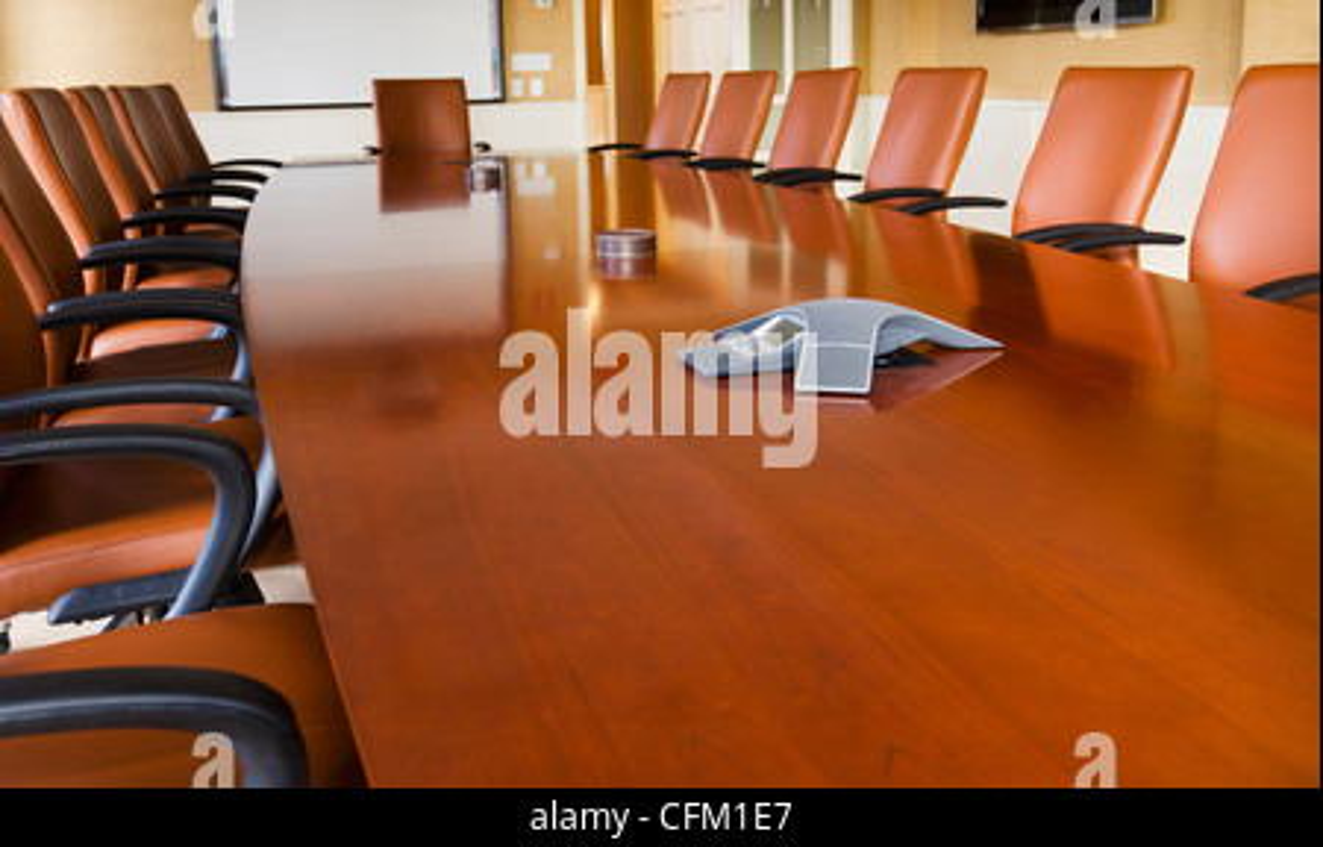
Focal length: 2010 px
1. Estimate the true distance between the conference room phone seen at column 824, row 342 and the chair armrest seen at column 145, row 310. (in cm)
151.0 centimetres.
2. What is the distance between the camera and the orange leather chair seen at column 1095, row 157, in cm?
467.6 centimetres.
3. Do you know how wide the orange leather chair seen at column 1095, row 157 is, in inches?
21.7 inches.
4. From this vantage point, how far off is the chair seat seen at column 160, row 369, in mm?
4084 millimetres.
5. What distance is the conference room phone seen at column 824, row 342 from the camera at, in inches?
105.8 inches.
